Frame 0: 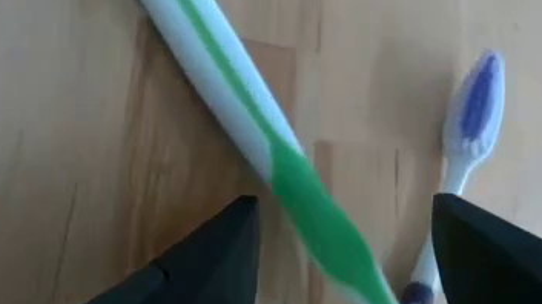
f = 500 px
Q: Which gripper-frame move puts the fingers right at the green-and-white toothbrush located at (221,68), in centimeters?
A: left: 2.8 cm / up: 3.1 cm / forward: 0.5 cm
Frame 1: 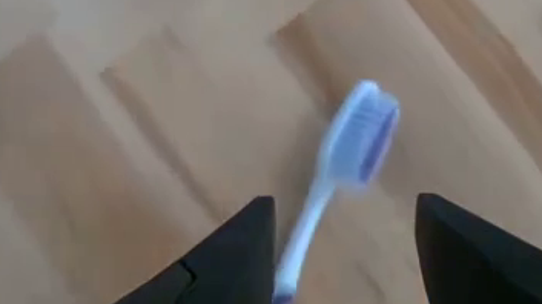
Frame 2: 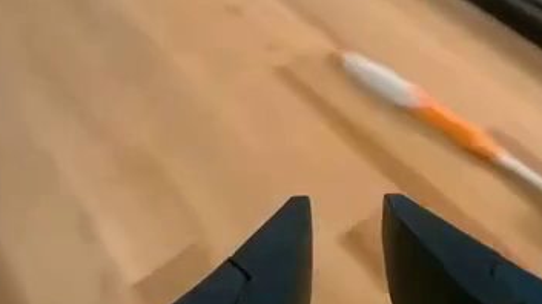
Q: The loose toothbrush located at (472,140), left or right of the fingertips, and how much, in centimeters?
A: right: 7.9 cm
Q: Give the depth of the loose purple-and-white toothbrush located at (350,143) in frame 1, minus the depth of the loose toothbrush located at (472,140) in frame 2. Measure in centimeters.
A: -12.3 cm
